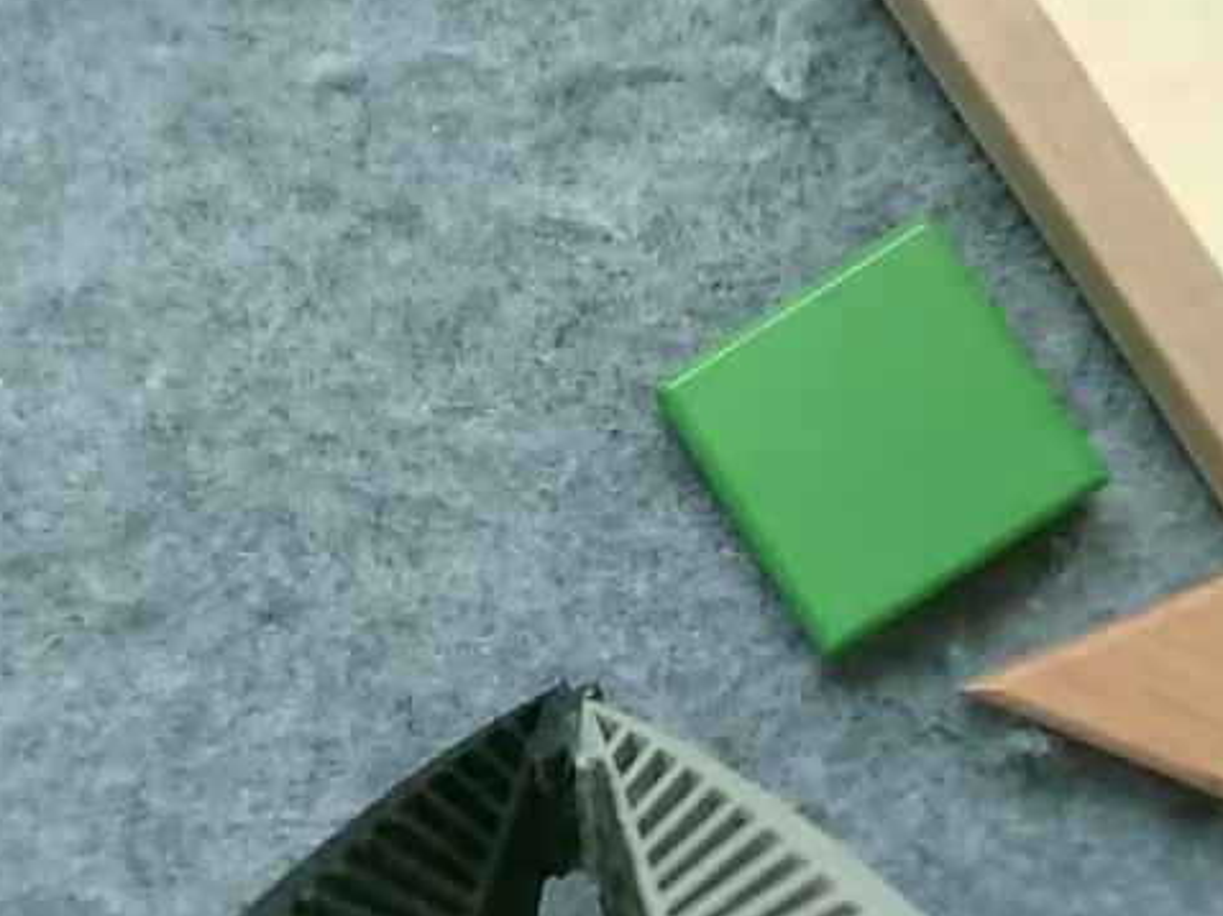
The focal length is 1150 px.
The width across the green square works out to 3.5 centimetres.
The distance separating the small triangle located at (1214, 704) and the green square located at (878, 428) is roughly 4.4 centimetres.
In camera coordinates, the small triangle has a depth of 11.7 centimetres.
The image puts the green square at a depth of 12.2 centimetres.
